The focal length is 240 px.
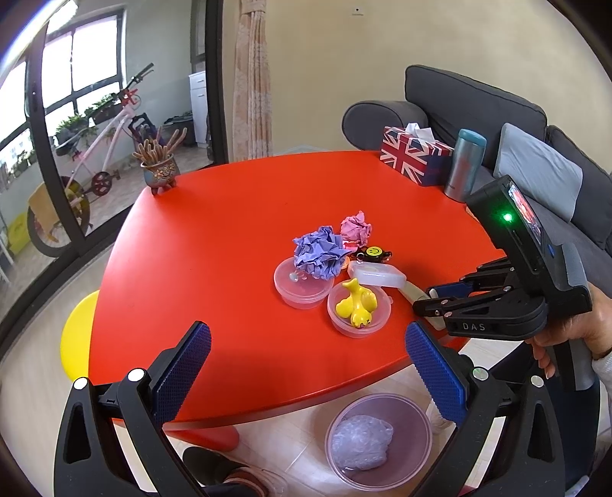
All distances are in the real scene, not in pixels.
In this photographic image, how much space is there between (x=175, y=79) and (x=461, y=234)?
9.820 ft

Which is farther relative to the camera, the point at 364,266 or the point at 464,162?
the point at 464,162

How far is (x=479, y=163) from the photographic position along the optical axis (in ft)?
1.209

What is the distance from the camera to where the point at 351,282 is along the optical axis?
0.644 feet

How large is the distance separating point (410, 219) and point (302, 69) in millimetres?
1707

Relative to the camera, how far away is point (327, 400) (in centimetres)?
19.4

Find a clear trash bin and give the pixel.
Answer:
[378, 439]

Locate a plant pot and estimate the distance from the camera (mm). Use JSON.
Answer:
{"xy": [159, 172], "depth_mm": 379}

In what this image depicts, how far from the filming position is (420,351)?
92 mm

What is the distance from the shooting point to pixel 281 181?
0.445 metres

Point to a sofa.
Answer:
(497, 126)

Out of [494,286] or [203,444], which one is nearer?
[494,286]

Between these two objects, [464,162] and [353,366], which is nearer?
[353,366]

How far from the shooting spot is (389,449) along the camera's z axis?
42.7cm

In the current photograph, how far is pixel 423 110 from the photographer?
0.905 m

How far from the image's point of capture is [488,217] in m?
0.117

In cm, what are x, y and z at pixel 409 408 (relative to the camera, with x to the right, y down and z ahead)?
(20.9, 31.0, 38.7)

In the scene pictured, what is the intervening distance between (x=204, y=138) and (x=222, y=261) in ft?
7.394

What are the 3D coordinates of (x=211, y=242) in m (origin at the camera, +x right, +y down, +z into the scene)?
(-0.135, -0.024, 0.306)

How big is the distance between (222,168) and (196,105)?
195.6 cm
